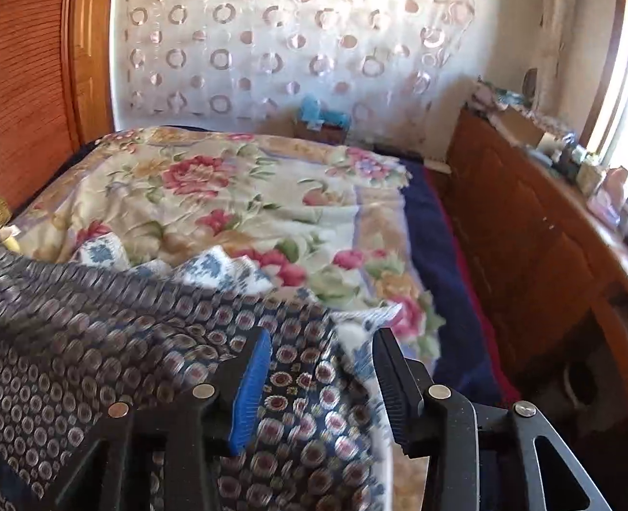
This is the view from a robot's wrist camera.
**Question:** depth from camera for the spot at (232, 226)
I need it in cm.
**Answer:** 70.2

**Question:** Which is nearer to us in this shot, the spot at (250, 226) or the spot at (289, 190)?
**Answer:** spot at (250, 226)

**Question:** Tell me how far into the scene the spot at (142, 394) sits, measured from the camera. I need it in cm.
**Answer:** 17.6

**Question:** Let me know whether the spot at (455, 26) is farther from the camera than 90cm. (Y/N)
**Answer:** Y

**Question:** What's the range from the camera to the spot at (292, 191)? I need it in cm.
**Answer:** 86.3

